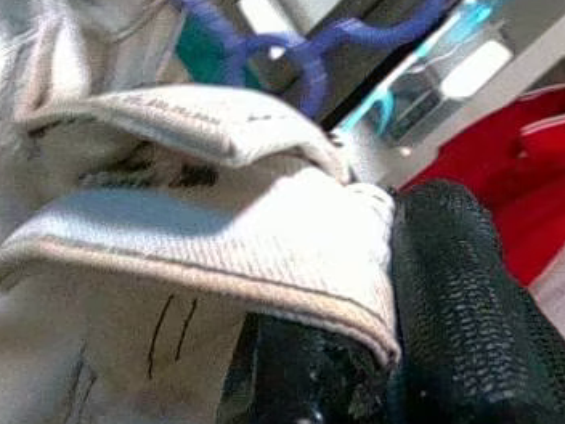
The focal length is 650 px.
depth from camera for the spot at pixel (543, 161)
72.1 centimeters
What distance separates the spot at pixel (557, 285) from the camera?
75.6 centimeters
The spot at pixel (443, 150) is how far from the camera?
94.7 centimeters
